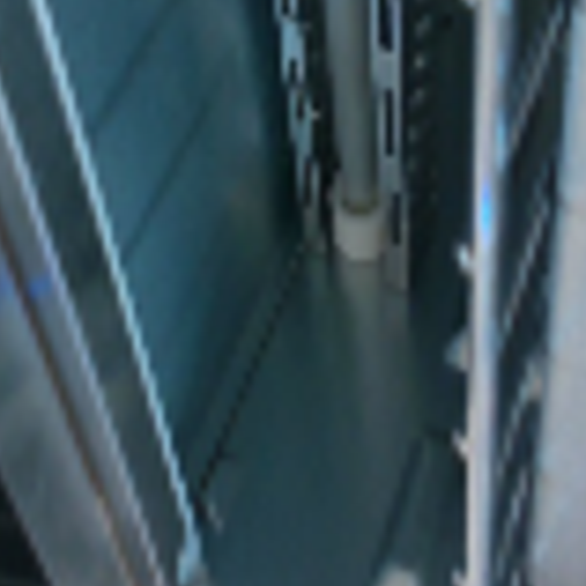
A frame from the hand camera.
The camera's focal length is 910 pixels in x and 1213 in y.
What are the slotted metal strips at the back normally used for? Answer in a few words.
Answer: Holding shelves or brackets
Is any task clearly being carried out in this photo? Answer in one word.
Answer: No
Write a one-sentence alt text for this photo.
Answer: A blurry view down into a narrow, metal-edged space with a vertical pipe between slotted strips at the back.
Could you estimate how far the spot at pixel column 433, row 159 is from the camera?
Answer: About 24.0 centimetres.
